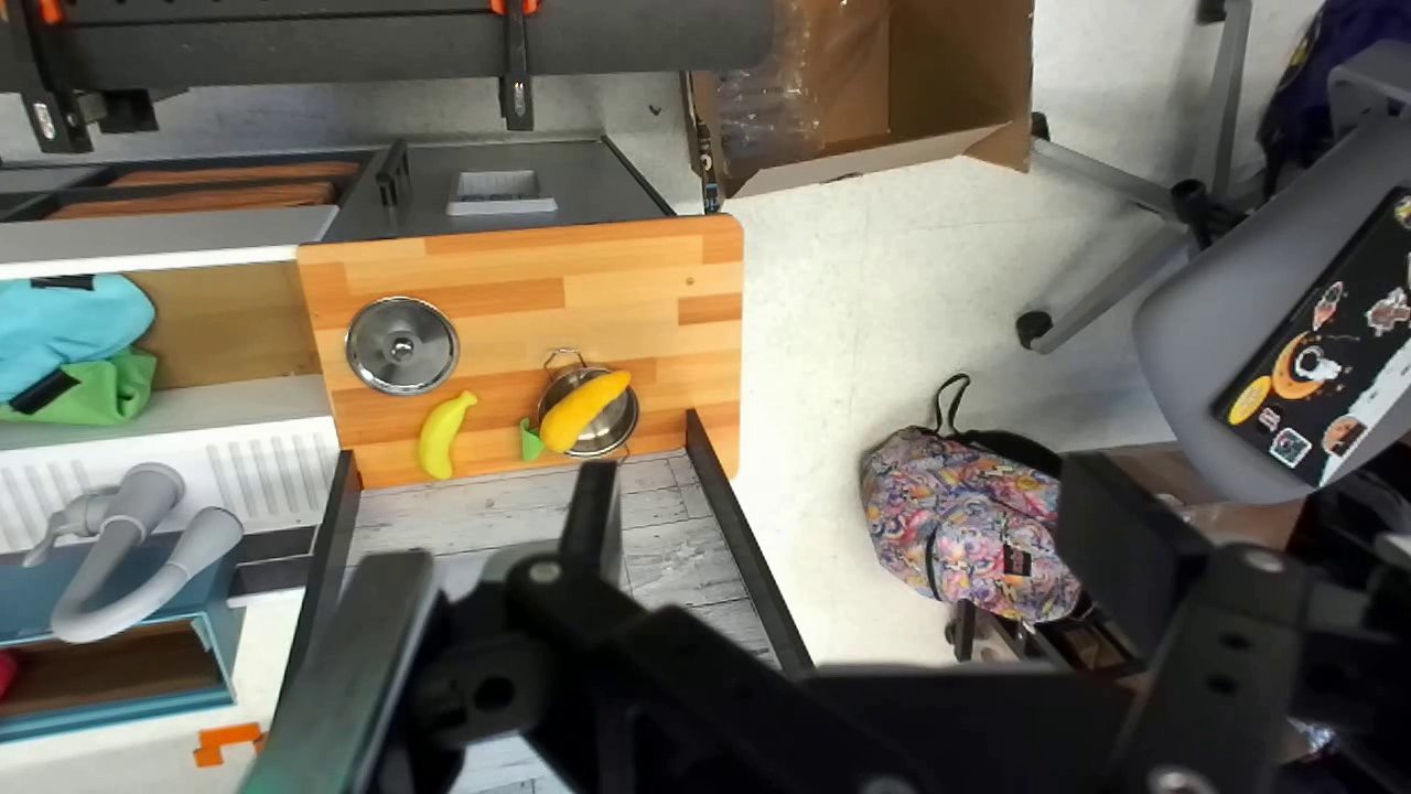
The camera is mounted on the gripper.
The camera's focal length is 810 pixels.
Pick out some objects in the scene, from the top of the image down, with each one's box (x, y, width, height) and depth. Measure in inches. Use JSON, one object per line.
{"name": "cardboard box", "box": [686, 0, 347, 198], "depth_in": 43.6}
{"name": "colorful backpack", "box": [1257, 0, 154, 197], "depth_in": 49.6}
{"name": "gray office chair", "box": [1134, 42, 277, 462], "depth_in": 37.7}
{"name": "black laptop with stickers", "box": [1213, 187, 198, 299], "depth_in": 35.9}
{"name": "blue cloth", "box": [0, 275, 155, 128], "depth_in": 27.5}
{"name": "silver pot lid", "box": [345, 297, 114, 98], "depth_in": 28.0}
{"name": "green cloth", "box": [0, 348, 157, 78], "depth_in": 27.7}
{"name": "metal pot", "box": [537, 348, 103, 111], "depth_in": 30.7}
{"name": "yellow banana", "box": [539, 372, 92, 81], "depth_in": 29.4}
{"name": "colorful backpack", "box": [862, 374, 219, 251], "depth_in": 53.9}
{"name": "yellow banana", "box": [418, 391, 60, 89], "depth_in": 29.4}

